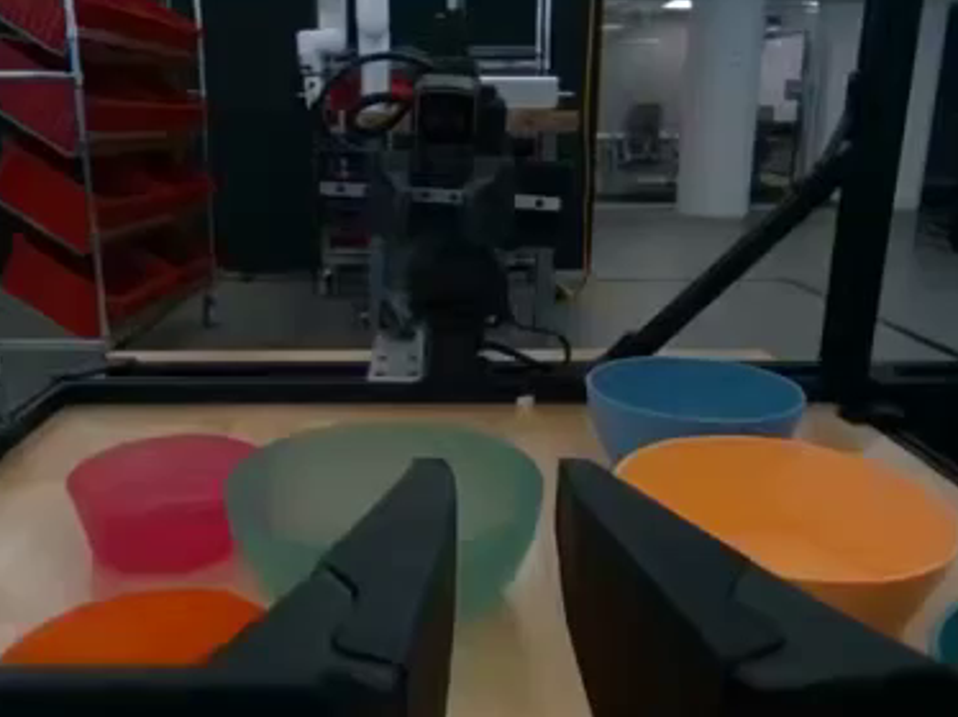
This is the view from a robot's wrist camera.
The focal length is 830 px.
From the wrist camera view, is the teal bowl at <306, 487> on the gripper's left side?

Yes.

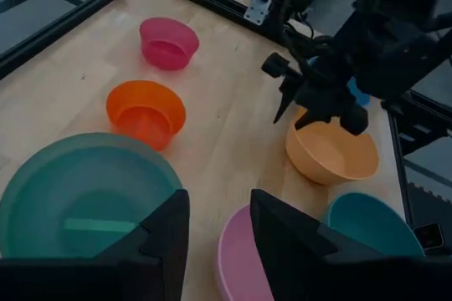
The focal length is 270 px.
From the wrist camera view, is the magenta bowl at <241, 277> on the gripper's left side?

No.

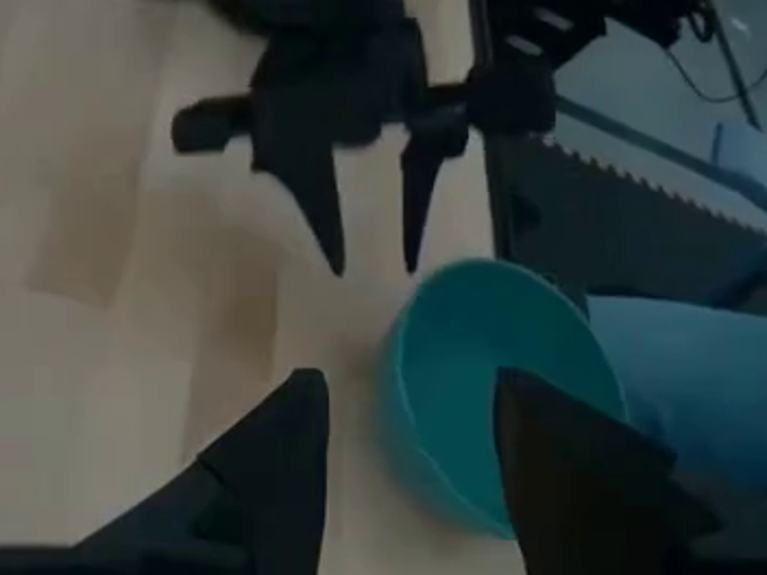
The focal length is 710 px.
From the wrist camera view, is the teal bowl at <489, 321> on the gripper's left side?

No.

